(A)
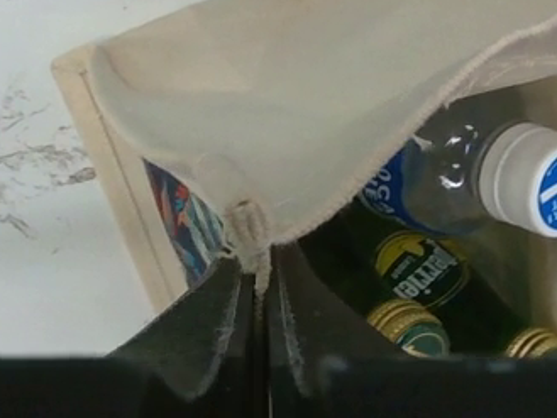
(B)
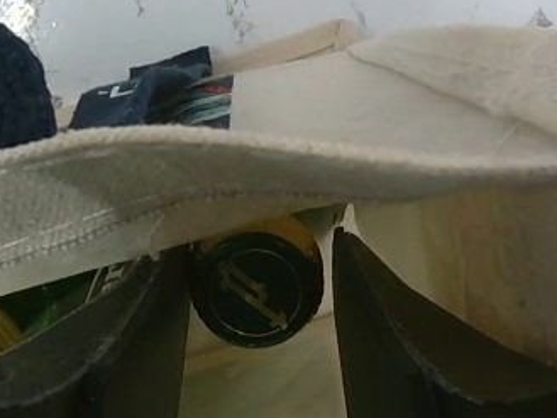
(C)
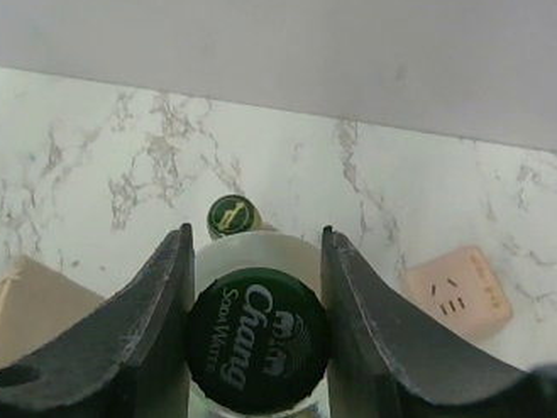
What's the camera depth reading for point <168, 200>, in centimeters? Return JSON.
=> {"answer_cm": 56.2}
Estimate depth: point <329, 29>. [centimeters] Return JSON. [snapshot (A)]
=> {"answer_cm": 27.7}
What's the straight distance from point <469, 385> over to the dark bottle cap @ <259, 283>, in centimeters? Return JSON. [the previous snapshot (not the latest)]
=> {"answer_cm": 6.9}
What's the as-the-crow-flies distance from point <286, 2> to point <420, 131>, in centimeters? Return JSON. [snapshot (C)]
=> {"answer_cm": 18.1}
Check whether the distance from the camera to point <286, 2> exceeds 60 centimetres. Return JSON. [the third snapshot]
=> {"answer": false}
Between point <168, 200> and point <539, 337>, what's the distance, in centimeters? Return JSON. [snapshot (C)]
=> {"answer_cm": 30.9}
